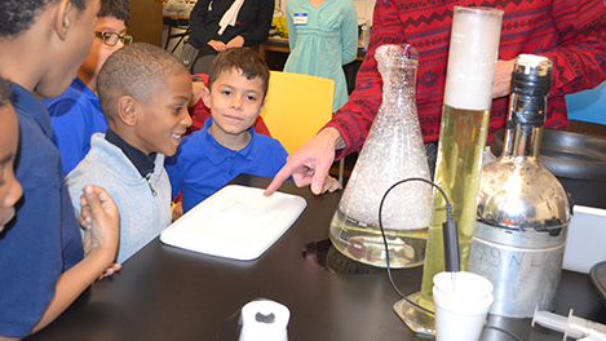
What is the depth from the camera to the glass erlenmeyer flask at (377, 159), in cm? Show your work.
Edges: (409, 46), (372, 265)
True size across the view ≈ 31.0 cm
Apparent size = sqrt((409 - 372)^2 + (265 - 46)^2) = 222 px
Focal length ≈ 610 px
Depth = focal length * true size / apparent size = 610 * 31.0 / 222 = 85.2 cm
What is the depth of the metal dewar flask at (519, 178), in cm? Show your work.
Edges: (543, 56), (509, 317)
True size across the view ≈ 30.5 cm
Apparent size = sqrt((543 - 509)^2 + (317 - 56)^2) = 263 px
Depth = focal length * true size / apparent size = 610 * 30.5 / 263 = 70.7 cm
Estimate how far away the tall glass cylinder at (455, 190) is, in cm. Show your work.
Edges: (488, 8), (420, 334)
True size across the view ≈ 36.4 cm
Apparent size = sqrt((488 - 420)^2 + (334 - 8)^2) = 333 px
Depth = focal length * true size / apparent size = 610 * 36.4 / 333 = 66.7 cm
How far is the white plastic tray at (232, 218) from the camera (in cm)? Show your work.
Edges: (159, 237), (305, 201)
True size across the view ≈ 22.4 cm
Apparent size = sqrt((305 - 159)^2 + (237 - 201)^2) = 150 px
Depth = focal length * true size / apparent size = 610 * 22.4 / 150 = 91.1 cm
